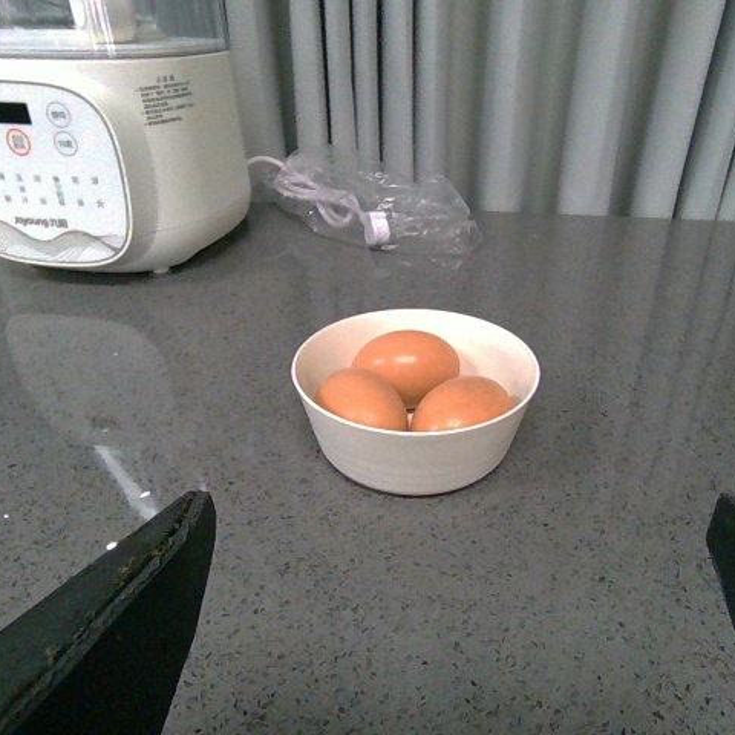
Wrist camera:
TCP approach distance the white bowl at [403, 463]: 13.1 cm
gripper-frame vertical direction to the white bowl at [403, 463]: Down
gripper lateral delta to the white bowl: Left by 0.8 cm
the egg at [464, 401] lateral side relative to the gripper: Right
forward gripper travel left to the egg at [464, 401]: 15.3 cm
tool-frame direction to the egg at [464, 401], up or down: Down
